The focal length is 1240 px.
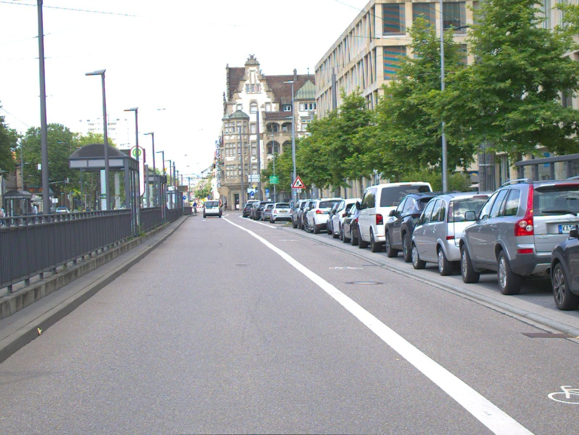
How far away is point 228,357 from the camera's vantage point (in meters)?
11.6

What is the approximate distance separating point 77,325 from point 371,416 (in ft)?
23.0

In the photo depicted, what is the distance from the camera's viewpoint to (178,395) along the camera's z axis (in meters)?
9.24

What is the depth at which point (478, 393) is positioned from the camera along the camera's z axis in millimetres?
9414

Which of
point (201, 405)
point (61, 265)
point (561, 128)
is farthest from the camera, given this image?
point (561, 128)

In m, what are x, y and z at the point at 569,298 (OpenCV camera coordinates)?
(3.74, 1.07, 16.64)

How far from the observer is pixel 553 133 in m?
37.3

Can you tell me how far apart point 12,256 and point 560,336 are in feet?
21.8

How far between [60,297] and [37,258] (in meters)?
0.72

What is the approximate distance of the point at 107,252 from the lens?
26747mm

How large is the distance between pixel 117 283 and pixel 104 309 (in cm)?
517

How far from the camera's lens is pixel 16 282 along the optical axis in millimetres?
15384

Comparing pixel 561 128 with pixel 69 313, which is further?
pixel 561 128

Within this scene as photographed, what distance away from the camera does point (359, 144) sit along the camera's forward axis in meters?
74.5

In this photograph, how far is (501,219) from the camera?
2031 centimetres

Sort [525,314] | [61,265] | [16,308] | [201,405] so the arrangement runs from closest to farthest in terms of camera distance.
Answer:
[201,405]
[16,308]
[525,314]
[61,265]

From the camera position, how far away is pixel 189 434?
7.57 metres

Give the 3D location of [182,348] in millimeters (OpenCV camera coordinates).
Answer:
(-1077, 1303, 12441)

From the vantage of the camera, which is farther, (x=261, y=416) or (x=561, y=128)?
(x=561, y=128)

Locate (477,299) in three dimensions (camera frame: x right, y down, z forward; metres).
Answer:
(2.96, 1.28, 19.61)

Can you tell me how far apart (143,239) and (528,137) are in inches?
476

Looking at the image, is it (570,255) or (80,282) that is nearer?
(570,255)

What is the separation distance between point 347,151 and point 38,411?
65406 mm
